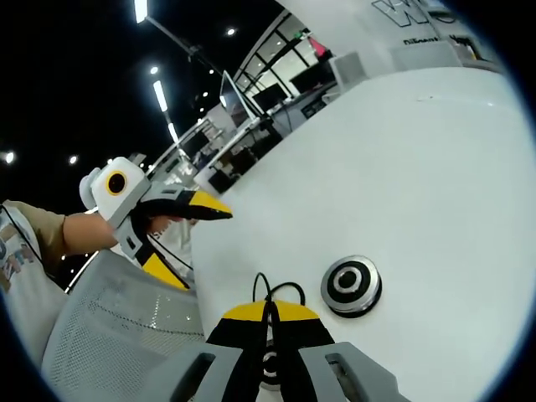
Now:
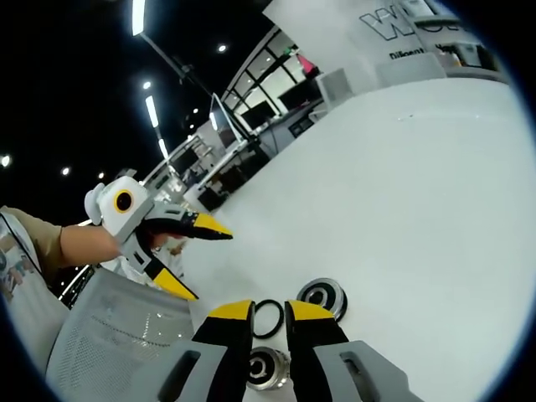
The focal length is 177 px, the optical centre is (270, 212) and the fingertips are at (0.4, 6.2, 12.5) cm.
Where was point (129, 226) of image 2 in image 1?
[123, 209]
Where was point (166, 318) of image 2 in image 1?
[174, 301]
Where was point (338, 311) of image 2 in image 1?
[372, 298]
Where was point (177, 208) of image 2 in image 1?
[175, 187]
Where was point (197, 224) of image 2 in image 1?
[193, 203]
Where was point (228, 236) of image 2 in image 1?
[227, 215]
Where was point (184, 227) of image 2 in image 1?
[180, 207]
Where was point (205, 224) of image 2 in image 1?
[202, 202]
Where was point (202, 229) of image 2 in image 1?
[198, 207]
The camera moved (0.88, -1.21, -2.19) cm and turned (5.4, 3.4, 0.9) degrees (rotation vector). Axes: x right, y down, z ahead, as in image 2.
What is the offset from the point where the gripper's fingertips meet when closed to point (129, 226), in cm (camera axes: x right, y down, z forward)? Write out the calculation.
Same point in image 1: (123, 209)
Lens distortion: too large to triangulate
Estimated depth ≈ 16.9 cm
Right of the camera ≈ -17.5 cm
Down from the camera ≈ 1.8 cm
Offset = (right, down, depth) − fingertips = (-17.5, 1.8, 16.9) − (0.4, 6.2, 12.5) = (-17.9, -4.4, 4.4) cm
Is that point where the fingertips would close? no
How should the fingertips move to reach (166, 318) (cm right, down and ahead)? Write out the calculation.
Same point in image 1: (174, 301)
Lens distortion: too large to triangulate
Estimated depth ≈ 22.1 cm
Right of the camera ≈ -17.5 cm
Down from the camera ≈ 17.9 cm
Offset = (right, down, depth) − fingertips = (-17.5, 17.9, 22.1) − (0.4, 6.2, 12.5) = (-17.9, 11.7, 9.6) cm
Is that point where the fingertips would close? no
